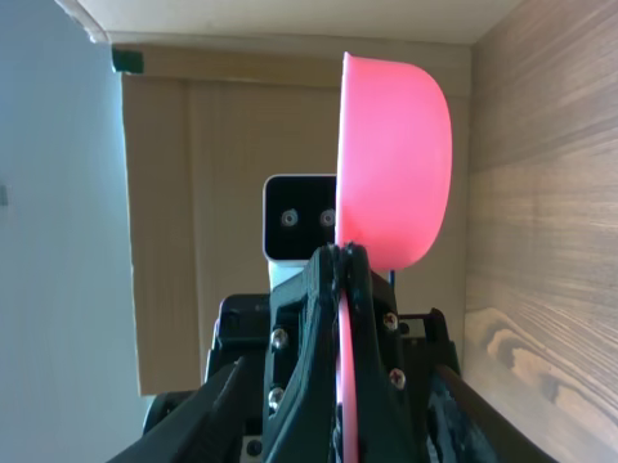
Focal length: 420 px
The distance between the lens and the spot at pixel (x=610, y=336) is 0.493 metres.
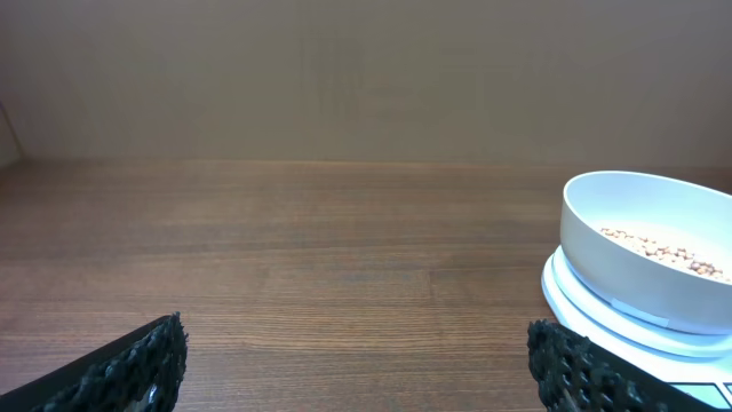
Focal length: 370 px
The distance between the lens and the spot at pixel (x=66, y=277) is 0.358 metres.
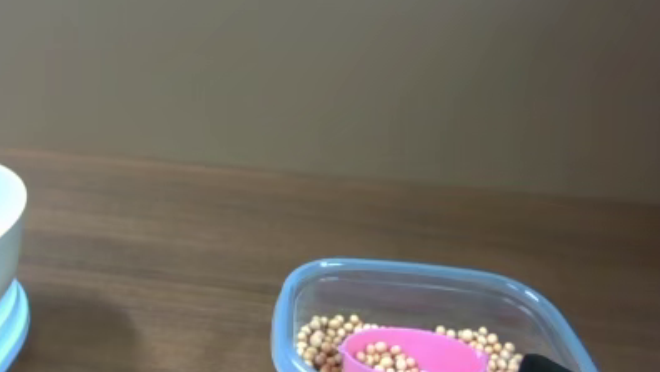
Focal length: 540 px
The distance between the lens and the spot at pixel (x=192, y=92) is 0.589 metres.
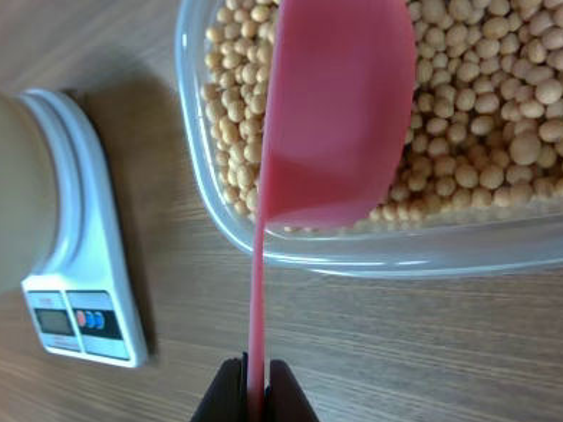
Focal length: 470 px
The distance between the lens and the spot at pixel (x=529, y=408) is 0.186 metres.
